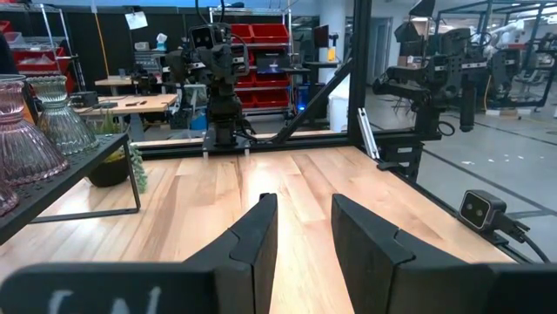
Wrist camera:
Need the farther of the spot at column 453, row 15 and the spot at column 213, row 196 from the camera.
spot at column 453, row 15
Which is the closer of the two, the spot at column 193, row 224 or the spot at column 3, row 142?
spot at column 3, row 142
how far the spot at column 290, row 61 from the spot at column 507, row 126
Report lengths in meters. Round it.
3.6
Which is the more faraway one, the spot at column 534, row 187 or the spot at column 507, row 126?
spot at column 507, row 126
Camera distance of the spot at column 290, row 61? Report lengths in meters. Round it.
4.0
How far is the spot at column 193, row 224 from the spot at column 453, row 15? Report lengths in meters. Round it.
5.2
